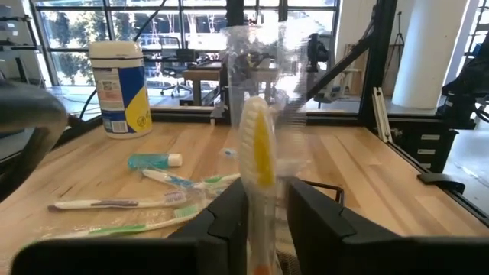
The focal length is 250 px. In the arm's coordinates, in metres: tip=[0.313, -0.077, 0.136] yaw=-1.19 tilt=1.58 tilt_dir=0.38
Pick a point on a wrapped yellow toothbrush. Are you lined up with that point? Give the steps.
Wrapped yellow toothbrush: at (258, 153)
Where the gripper would land if lowered straight down: below the picture
Error right in the picture: about -0.007 m
Error up in the picture: about -0.014 m (measured in the arm's xy plane; from this camera angle, the point appears above the landing spot)
Picture right, in the arm's axes = (cos(yaw), sin(yaw)) = (cos(-1.19), sin(-1.19)) = (0.372, -0.928)
Picture up, in the arm's axes = (-sin(yaw), cos(yaw)) = (0.928, 0.372)
Move = error right * picture right + error up * picture up = -0.007 * (0.372, -0.928) + (-0.014) * (0.928, 0.372) = (-0.016, 0.001) m
Target = tip + move = (0.313, -0.077) + (-0.016, 0.001) = (0.297, -0.076) m
Length of the move = sqrt((-0.016)^2 + 0.001^2) = 0.016 m
Lined up (within 0.02 m)? 0.016 < 0.02, so yes
